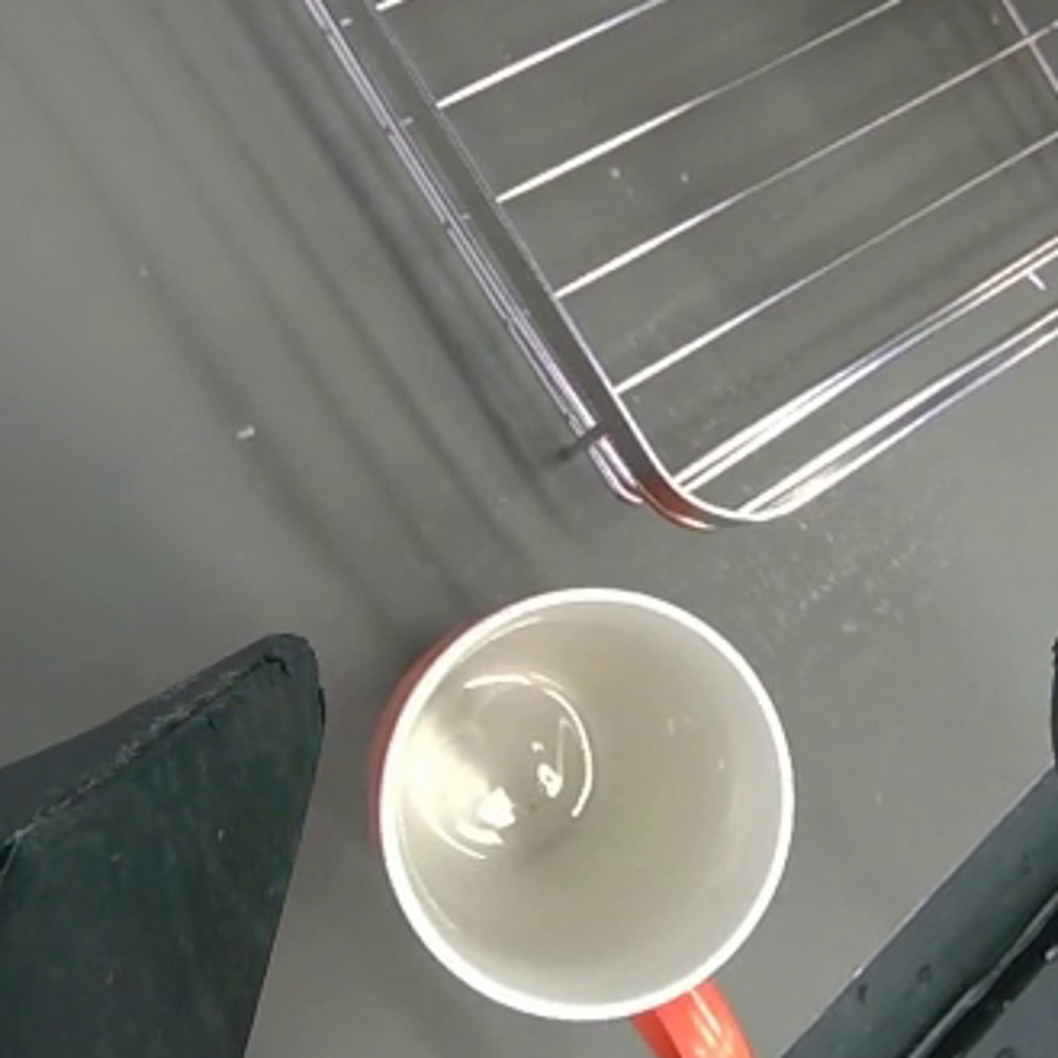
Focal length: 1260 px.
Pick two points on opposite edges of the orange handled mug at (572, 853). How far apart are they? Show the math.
True size ≈ 8.1 cm
Endpoints: (545, 1018), (617, 593)
Size in the image = √((617 - 545)² + (1018 - 593)²) = 431 px
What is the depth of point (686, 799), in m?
0.28
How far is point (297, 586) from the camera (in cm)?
32.9
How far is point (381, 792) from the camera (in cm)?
23.5
